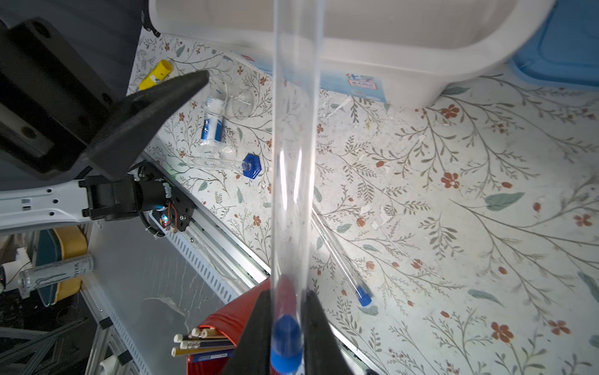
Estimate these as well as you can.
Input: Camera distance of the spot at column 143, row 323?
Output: 55 centimeters
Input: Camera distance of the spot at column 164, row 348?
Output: 51 centimeters
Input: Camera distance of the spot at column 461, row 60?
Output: 11 centimeters
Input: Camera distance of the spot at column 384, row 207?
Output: 28 centimeters
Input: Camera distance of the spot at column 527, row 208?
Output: 22 centimeters
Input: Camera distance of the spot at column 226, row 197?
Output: 41 centimeters
